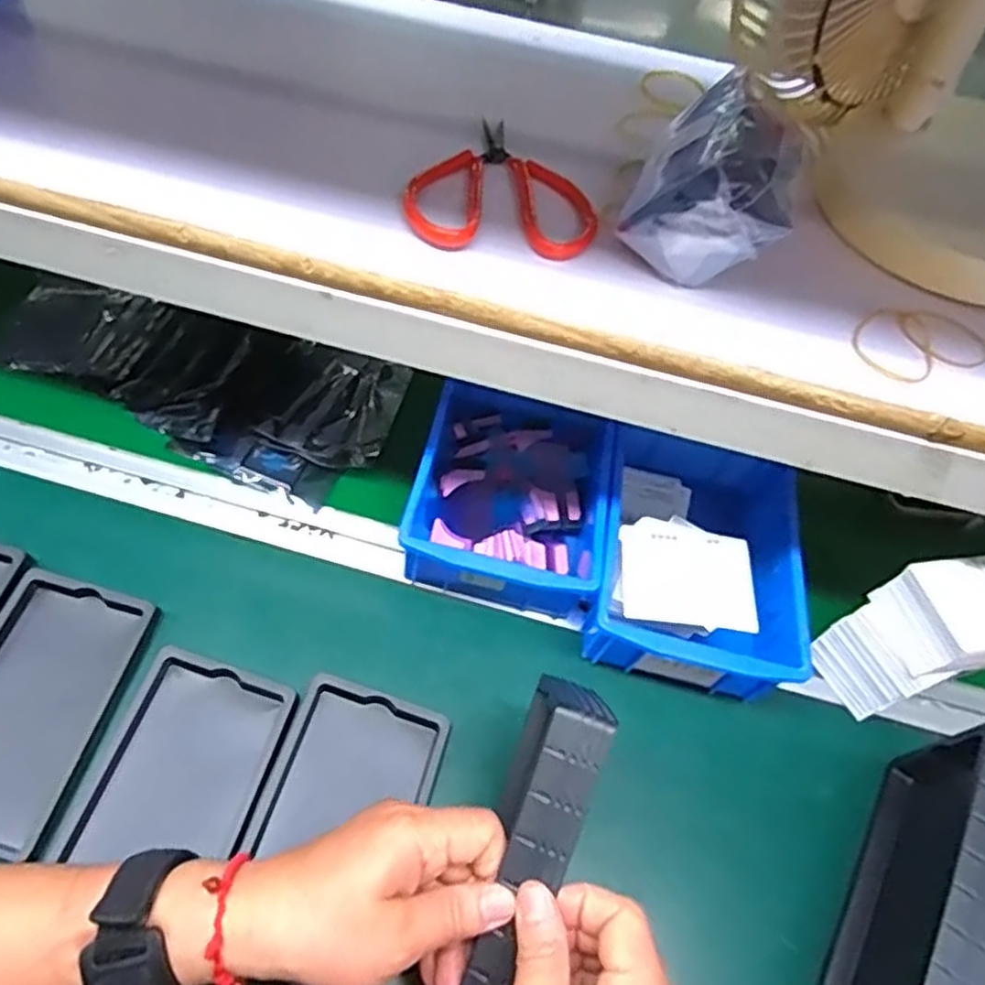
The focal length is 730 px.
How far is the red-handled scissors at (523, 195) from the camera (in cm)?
40.6
